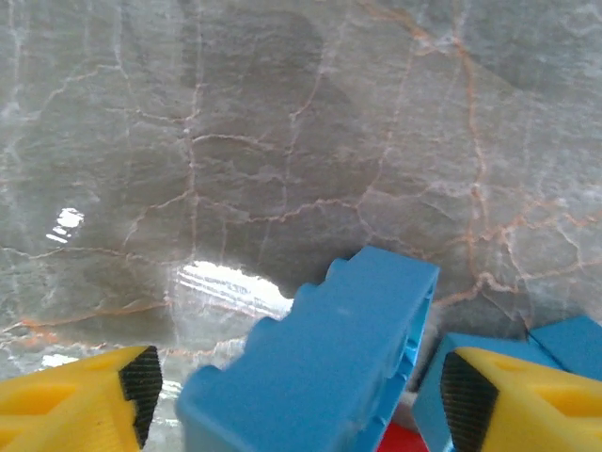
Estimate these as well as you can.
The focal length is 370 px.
Q: If you measured straight from the spot at pixel (476, 355) to the spot at pixel (139, 160) with a ruler, what would you get (cm)? Answer in JSON.
A: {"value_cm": 8.9}
Q: Give me the range from the camera to the spot at pixel (122, 221). I need it in cm. Answer in JSON.
A: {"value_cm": 8.9}
Q: distance camera the spot at pixel (380, 370)
I need it in cm. Answer in JSON.
A: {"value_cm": 6.9}
Q: The spot at pixel (476, 355) — depth (cm)? Answer in JSON.
A: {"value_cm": 8.4}
Q: So how far away from us is the spot at pixel (139, 160) in this picture (cm)? Answer in JSON.
A: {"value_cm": 8.4}
Q: How long would a straight line from the spot at pixel (380, 370) to the spot at pixel (520, 70) be (cm)? Answer in JSON.
A: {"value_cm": 7.5}
Q: Estimate the camera's range to the spot at pixel (520, 70). I need it in cm. Answer in JSON.
A: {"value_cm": 8.5}
Q: Give me the range from the camera to the spot at pixel (47, 57). I need it in cm. Answer in JSON.
A: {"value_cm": 7.4}
